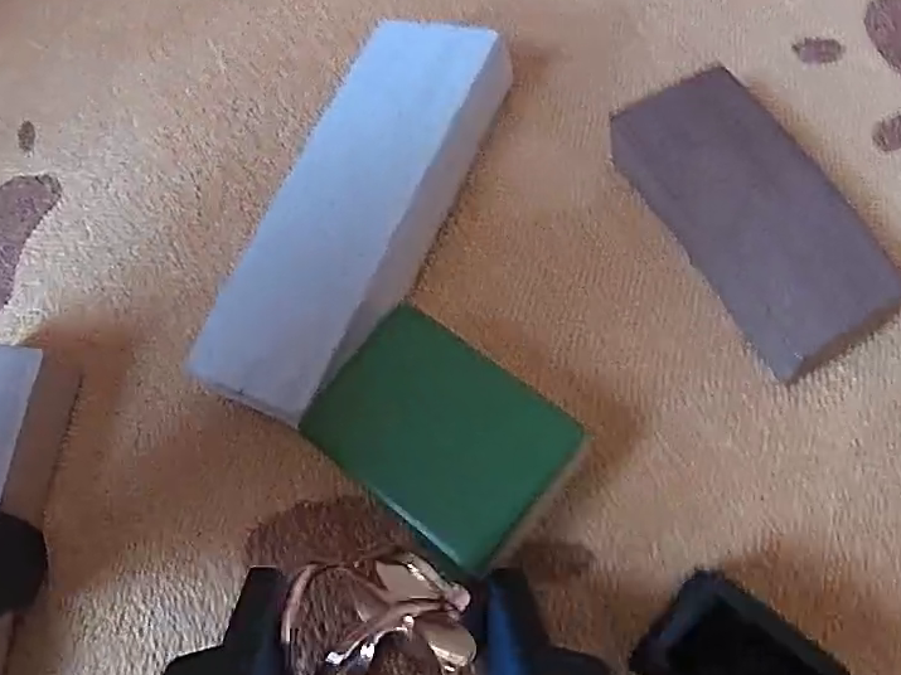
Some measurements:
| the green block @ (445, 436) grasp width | 28 mm. |
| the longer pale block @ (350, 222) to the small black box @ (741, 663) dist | 101 mm. |
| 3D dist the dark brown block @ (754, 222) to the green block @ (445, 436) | 66 mm. |
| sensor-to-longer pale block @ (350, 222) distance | 143 mm. |
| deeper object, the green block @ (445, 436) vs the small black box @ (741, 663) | The green block. |
